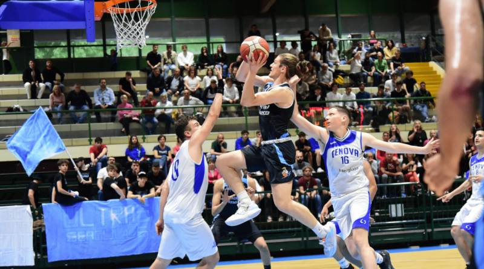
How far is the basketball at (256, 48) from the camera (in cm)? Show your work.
Opposite edges: (239, 48), (269, 48)
Physical span ≈ 33.3 cm
Apparent span = 269 - 239 = 30 px
Focal length ≈ 610 px
Depth = focal length * physical span / apparent span = 610 * 33.3 / 30 = 677.1 cm
